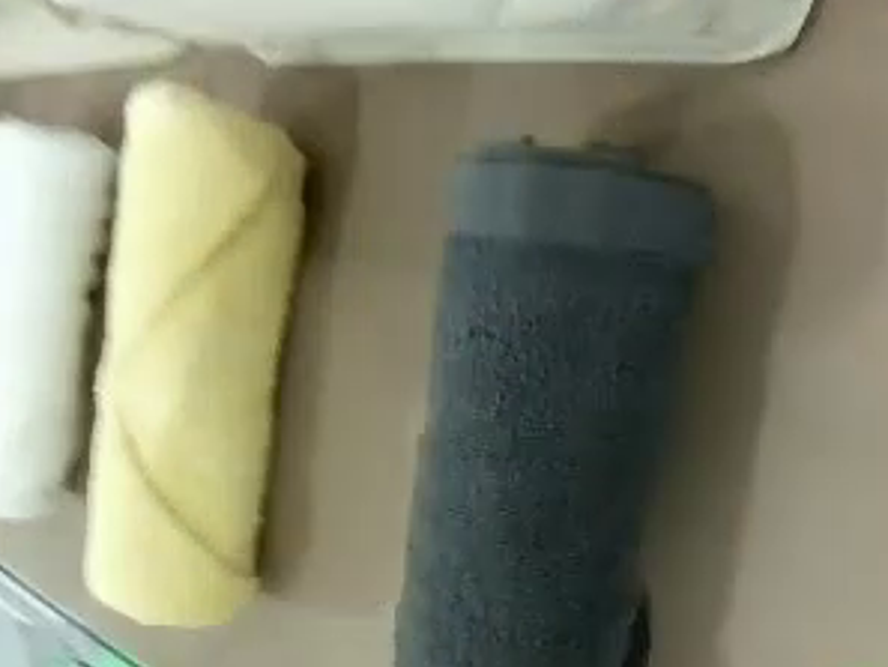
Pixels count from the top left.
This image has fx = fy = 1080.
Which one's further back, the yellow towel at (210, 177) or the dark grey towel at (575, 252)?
Checking the yellow towel at (210, 177) against the dark grey towel at (575, 252), the farther from the camera turns out to be the yellow towel.

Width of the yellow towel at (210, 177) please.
The real width of the yellow towel at (210, 177) is roughly 7.2 cm.

